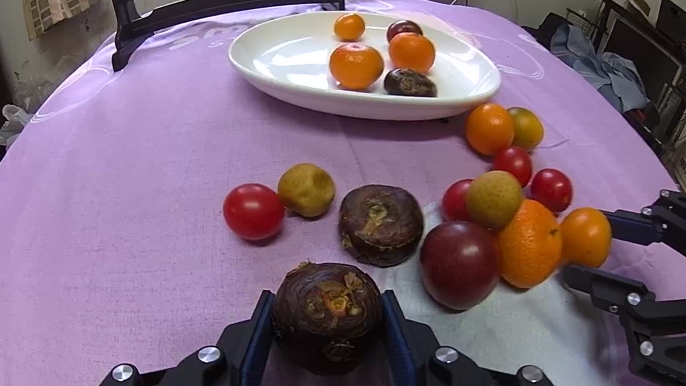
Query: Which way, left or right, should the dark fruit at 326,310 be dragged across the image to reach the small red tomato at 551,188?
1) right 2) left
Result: 1) right
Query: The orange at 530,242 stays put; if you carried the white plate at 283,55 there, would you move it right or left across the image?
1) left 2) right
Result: 2) right
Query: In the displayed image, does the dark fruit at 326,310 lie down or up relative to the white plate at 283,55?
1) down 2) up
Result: 1) down
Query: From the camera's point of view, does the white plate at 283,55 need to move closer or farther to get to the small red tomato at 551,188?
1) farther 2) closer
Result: 2) closer
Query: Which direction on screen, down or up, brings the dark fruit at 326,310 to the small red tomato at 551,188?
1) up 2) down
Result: 1) up
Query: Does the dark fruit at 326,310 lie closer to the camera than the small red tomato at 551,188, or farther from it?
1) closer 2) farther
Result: 1) closer
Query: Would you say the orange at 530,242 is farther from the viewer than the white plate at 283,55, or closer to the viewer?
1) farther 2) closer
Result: 2) closer
